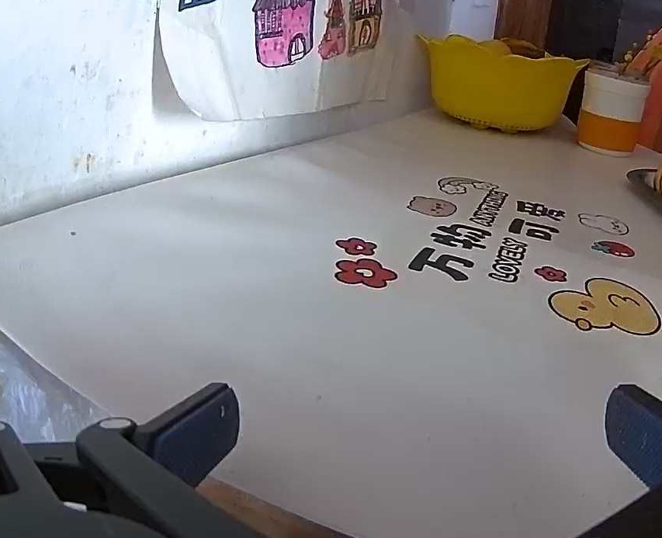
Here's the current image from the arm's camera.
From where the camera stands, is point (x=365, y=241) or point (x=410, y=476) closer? point (x=410, y=476)
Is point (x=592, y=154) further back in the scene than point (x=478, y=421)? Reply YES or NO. YES
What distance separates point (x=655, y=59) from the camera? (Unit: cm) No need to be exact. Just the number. 83
